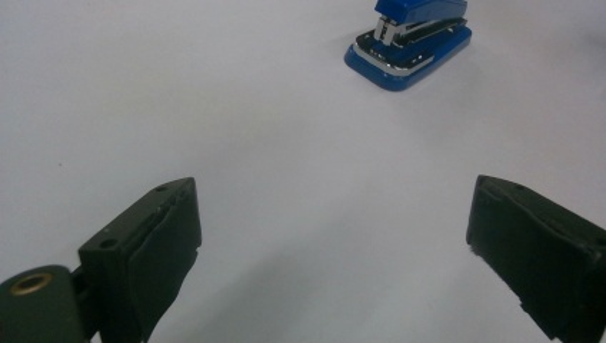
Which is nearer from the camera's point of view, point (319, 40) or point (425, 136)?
point (425, 136)

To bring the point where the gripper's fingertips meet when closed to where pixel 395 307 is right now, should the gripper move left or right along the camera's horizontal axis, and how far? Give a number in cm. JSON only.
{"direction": "right", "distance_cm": 3.1}

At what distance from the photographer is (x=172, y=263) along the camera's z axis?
7.7 cm

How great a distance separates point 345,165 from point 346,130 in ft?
0.10

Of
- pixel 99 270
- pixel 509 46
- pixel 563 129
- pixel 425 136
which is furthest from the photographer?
pixel 509 46

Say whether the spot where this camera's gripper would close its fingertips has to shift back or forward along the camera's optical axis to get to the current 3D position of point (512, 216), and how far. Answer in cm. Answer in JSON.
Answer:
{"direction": "back", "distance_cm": 3.8}

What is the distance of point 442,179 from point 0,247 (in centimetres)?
22.3

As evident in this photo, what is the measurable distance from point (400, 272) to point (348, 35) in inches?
8.50

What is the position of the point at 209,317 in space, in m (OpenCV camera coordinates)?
(-0.038, 0.060, 0.127)

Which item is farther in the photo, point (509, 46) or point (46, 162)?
point (509, 46)

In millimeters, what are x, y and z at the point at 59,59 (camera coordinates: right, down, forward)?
(-170, -78, 214)

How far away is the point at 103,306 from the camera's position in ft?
0.20

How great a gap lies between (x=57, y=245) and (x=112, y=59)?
143 millimetres

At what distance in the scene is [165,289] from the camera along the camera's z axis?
7.4 centimetres

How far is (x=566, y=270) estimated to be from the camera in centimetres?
6.2

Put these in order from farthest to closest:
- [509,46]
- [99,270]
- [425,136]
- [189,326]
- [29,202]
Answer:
[509,46] > [425,136] > [29,202] > [189,326] > [99,270]

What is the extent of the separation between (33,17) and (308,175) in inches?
9.92

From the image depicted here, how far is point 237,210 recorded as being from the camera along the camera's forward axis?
15.8 cm

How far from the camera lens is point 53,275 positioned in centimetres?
6.0

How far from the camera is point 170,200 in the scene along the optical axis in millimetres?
80

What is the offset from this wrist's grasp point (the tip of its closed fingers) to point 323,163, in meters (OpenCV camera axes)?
(0.002, -0.012, 0.070)

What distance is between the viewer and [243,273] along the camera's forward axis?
139mm

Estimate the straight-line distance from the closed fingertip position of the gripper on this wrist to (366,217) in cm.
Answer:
5.8

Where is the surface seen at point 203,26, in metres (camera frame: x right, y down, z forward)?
(-0.084, -0.122, 0.260)

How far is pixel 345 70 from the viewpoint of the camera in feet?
0.80

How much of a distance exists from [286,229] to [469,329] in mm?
93

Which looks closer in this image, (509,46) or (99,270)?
(99,270)
